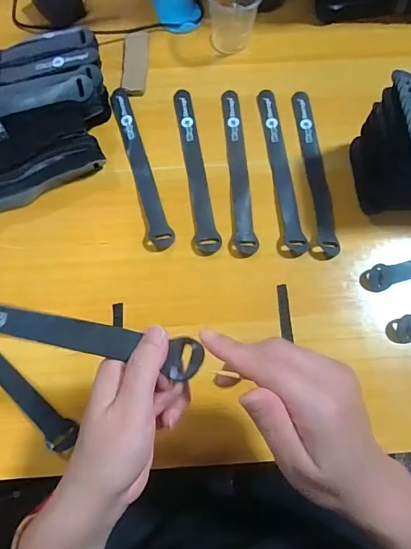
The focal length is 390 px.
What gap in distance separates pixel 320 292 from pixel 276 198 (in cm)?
11.2

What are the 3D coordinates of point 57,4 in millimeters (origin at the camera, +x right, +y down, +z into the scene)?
(-196, -357, 518)

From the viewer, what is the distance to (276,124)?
455 millimetres

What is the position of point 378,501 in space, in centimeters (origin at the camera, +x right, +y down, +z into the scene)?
(10.1, 13.3, 22.9)

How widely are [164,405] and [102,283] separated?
0.175 meters

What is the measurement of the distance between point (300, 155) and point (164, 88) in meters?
0.185

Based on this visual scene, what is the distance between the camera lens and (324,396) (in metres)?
0.208

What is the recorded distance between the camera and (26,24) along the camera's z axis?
0.521 metres

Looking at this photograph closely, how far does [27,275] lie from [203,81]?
310 mm

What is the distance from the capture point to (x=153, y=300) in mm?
390

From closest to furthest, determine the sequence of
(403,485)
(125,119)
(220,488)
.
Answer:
(403,485)
(220,488)
(125,119)

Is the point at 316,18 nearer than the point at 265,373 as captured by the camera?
No

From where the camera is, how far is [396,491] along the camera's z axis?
0.241 metres

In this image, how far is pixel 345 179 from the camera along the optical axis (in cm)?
43.1

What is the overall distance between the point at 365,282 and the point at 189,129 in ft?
0.845

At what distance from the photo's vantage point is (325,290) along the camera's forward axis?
392mm

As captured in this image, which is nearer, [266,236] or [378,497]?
[378,497]

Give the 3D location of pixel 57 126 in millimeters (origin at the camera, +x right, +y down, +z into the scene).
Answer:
(-158, -158, 419)

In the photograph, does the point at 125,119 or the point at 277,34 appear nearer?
the point at 125,119

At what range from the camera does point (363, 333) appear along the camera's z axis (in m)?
0.375

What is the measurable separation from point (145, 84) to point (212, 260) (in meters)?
0.241

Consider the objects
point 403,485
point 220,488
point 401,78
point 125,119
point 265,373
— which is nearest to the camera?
point 265,373

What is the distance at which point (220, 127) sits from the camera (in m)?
0.452
